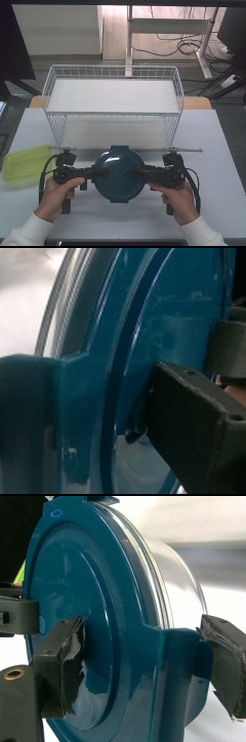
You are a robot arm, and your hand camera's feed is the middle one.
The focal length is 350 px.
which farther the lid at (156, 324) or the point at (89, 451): the lid at (156, 324)
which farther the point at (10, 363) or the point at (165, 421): the point at (165, 421)
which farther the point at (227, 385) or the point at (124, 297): the point at (227, 385)
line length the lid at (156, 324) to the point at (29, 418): 5.2 cm
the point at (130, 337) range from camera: 9.6 cm
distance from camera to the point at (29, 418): 7.9 cm
